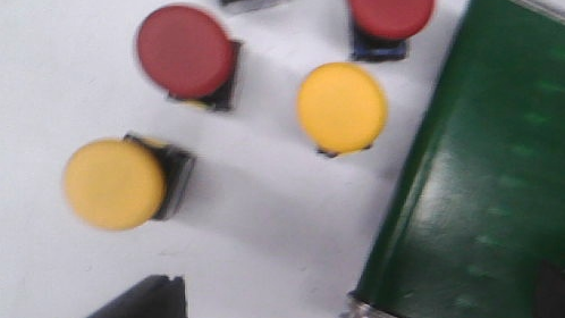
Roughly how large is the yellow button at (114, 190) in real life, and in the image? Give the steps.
True size ≈ 3.6 cm
Opposite edges: (114, 140), (114, 229)
Apparent size = 229 − 140 = 89 px
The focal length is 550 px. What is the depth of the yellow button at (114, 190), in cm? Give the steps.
Distance from the camera = focal length × true size / apparent size = 550 × 3.6 / 89 = 22.2 cm
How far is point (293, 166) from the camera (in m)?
0.304
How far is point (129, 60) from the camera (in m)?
0.295
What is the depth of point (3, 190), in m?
0.291
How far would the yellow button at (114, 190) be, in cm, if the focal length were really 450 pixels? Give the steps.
Distance from the camera = focal length × true size / apparent size = 450 × 3.6 / 89 = 18.2 cm
